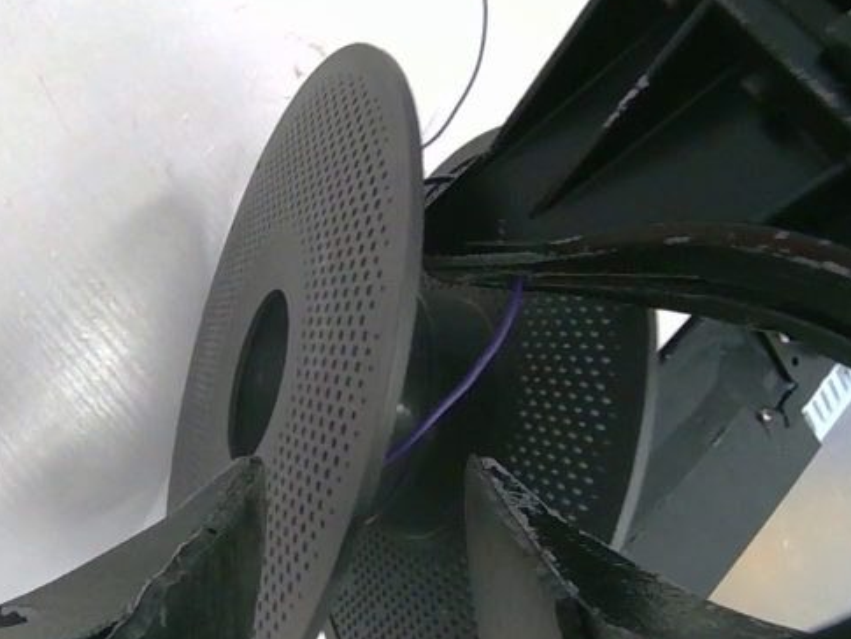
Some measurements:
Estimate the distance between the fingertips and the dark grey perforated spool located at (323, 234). 6cm
